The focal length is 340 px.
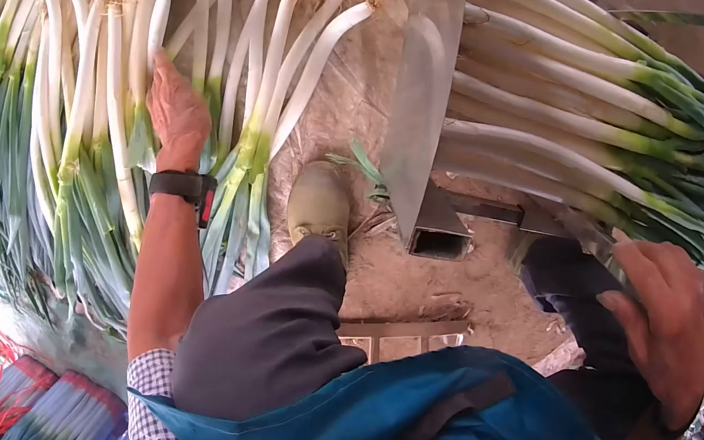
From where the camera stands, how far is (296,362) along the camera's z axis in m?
0.202

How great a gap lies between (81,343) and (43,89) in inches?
32.14

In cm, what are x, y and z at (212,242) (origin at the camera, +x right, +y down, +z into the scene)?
(-23.6, 4.1, 54.2)

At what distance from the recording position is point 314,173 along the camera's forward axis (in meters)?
0.526

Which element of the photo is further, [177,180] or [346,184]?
[346,184]

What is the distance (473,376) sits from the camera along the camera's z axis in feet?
0.990

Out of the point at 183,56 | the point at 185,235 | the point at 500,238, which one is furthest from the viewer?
the point at 500,238

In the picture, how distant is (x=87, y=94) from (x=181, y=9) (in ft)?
0.628

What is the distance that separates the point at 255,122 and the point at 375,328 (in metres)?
0.483

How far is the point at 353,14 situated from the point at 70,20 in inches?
17.60

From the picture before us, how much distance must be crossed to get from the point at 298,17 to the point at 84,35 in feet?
1.090

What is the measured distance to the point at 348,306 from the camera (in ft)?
2.282

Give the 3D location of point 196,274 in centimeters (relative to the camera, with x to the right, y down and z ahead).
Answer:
(-15.7, 5.7, 31.4)

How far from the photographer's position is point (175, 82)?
0.348 m

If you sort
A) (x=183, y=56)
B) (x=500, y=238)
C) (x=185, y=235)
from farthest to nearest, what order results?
1. (x=500, y=238)
2. (x=183, y=56)
3. (x=185, y=235)

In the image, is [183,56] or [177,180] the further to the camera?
[183,56]

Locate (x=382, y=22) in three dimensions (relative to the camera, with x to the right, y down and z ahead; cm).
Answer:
(5.9, -30.9, 46.8)

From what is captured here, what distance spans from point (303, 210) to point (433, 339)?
17.92 inches

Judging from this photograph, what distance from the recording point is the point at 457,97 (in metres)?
0.284

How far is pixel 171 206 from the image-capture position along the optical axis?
319mm

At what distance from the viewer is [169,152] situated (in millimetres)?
336

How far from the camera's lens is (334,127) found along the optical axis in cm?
52.9

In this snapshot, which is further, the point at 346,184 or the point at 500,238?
the point at 500,238
